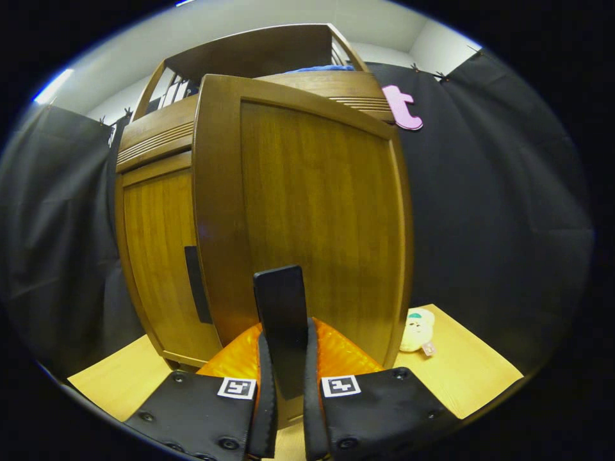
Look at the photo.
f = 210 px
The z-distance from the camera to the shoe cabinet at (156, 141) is 26 centimetres.
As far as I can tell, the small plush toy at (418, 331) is 44 centimetres from the camera.
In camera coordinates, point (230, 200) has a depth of 12 centimetres.
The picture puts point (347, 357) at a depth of 8 centimetres.
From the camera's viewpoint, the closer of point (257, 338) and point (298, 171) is point (257, 338).
